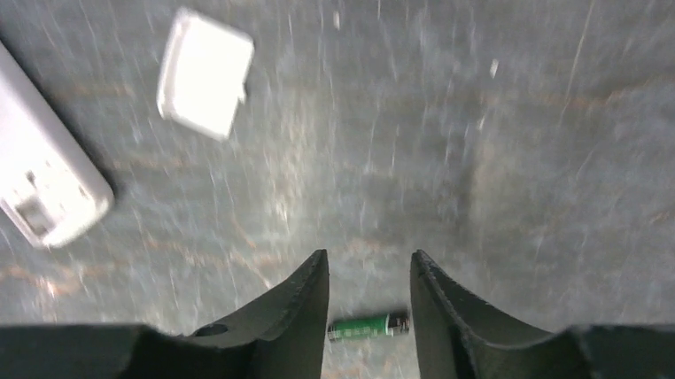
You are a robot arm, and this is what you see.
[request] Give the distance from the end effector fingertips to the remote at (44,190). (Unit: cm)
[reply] 18.2 centimetres
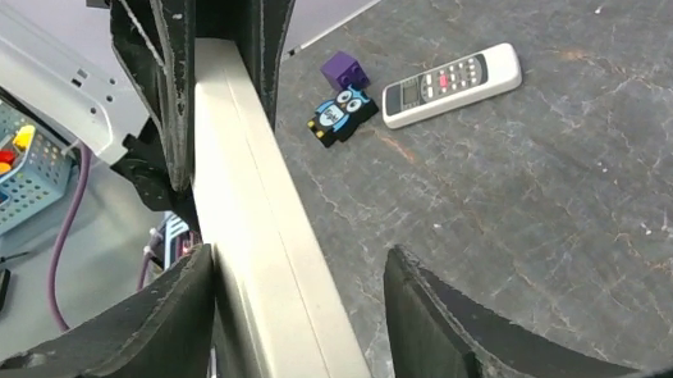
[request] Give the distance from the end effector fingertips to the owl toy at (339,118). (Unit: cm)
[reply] 44.3 centimetres
